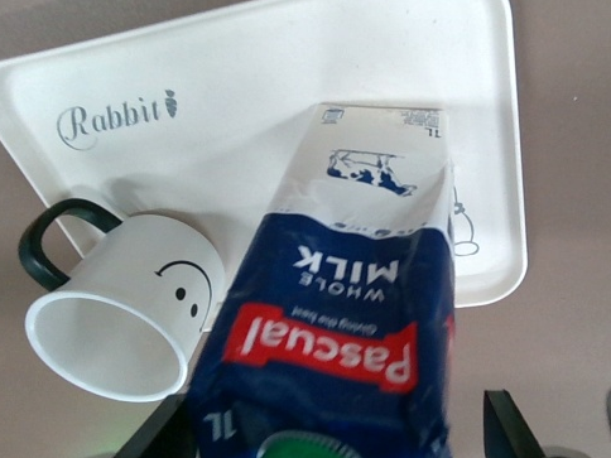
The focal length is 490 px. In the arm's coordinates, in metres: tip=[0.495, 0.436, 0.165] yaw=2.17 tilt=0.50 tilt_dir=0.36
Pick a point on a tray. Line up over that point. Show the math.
Tray: pixel (176, 117)
Where the gripper would land: (384, 167)
Offset right in the image ≈ -0.124 m
Offset up in the image ≈ 0.029 m
Image right, in the arm's axes = (cos(yaw), sin(yaw)) = (cos(2.17), sin(2.17)) = (-0.564, 0.826)
Image up, in the arm's axes = (-sin(yaw), cos(yaw)) = (-0.826, -0.564)
Move = offset right × image right + offset up × image up = -0.124 × (-0.564, 0.826) + 0.029 × (-0.826, -0.564) = (0.046, -0.119) m
New position = tip + move = (0.495, 0.436) + (0.046, -0.119) = (0.541, 0.317) m
Length of the move = √(0.046² + (-0.119)²) = 0.128 m
Lined up to begin with (within 0.02 m)? 0.128 ≥ 0.02, so no
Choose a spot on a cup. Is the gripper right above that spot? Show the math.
Cup: pixel (114, 327)
Where the gripper would land: (384, 167)
Offset right in the image ≈ -0.169 m
Offset up in the image ≈ -0.092 m
Image right, in the arm's axes = (cos(yaw), sin(yaw)) = (cos(2.17), sin(2.17)) = (-0.564, 0.826)
Image up, in the arm's axes = (-sin(yaw), cos(yaw)) = (-0.826, -0.564)
Move = offset right × image right + offset up × image up = -0.169 × (-0.564, 0.826) + (-0.092) × (-0.826, -0.564) = (0.171, -0.088) m
New position = tip + move = (0.495, 0.436) + (0.171, -0.088) = (0.666, 0.348) m
Length of the move = √(0.171² + (-0.088)²) = 0.192 m
Lined up (within 0.02 m)? 0.192 ≥ 0.02, so no
